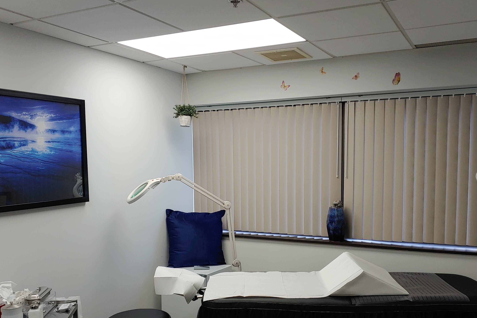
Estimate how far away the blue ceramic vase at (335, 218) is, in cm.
378.2
